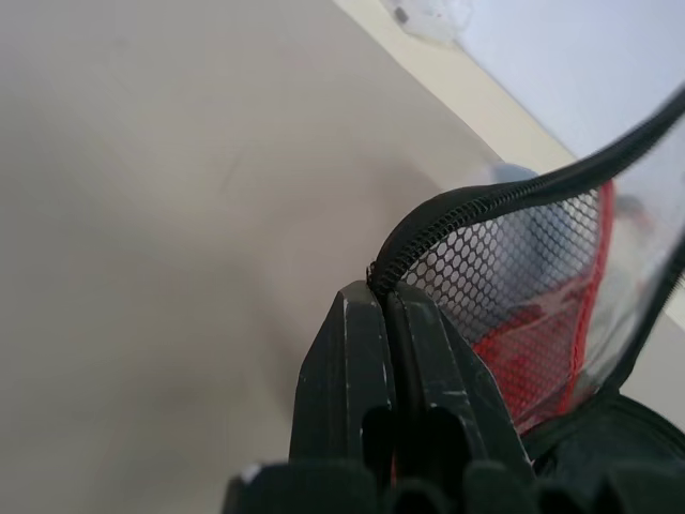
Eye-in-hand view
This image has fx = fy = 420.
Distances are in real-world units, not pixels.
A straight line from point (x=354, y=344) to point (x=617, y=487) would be 3.9 centimetres long.
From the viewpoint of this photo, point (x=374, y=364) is 6.5 centimetres away.
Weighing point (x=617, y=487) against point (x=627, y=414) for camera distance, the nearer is point (x=617, y=487).
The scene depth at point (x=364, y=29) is 38.5 centimetres.
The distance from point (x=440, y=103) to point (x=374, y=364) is 36.8 centimetres.
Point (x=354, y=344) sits 6.8 centimetres from the camera.
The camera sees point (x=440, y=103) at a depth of 38.5 centimetres.
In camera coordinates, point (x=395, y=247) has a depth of 9.2 centimetres.
